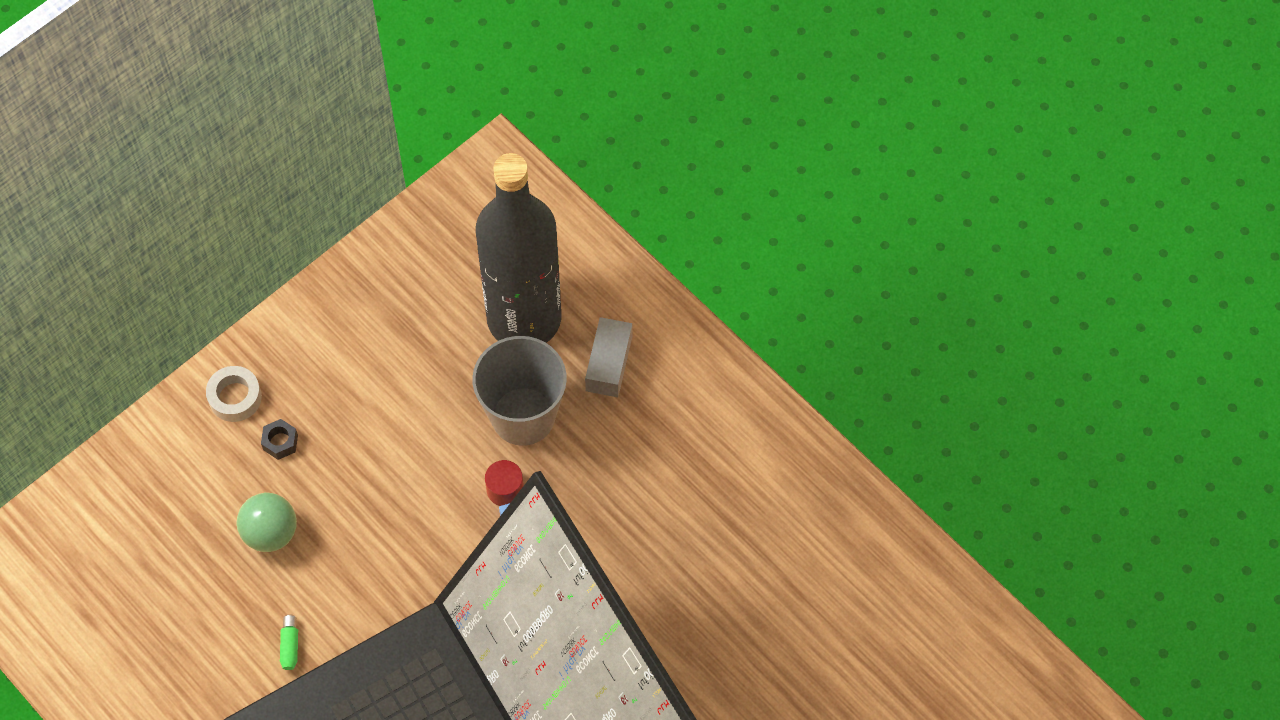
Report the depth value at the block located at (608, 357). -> Somewhere near 2.26 metres.
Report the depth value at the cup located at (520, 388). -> Somewhere near 2.28 metres.
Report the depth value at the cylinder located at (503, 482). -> Somewhere near 2.21 metres.
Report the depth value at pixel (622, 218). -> Somewhere near 3.14 metres.
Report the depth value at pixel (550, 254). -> Somewhere near 2.15 metres.
